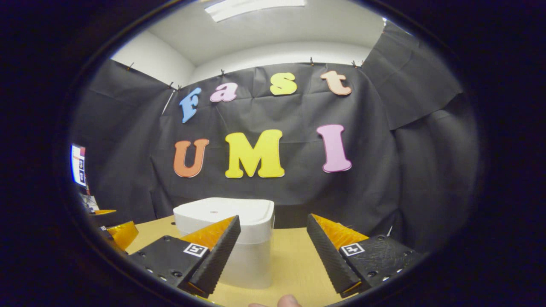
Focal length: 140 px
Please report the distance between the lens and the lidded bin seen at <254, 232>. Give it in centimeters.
19.2

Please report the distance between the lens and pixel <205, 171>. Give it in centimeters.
78.4

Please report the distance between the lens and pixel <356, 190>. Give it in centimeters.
63.6

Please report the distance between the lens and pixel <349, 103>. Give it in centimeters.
69.0

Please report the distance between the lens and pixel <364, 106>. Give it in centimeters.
66.4

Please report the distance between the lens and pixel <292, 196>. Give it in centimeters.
68.8

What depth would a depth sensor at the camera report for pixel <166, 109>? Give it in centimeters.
92.1

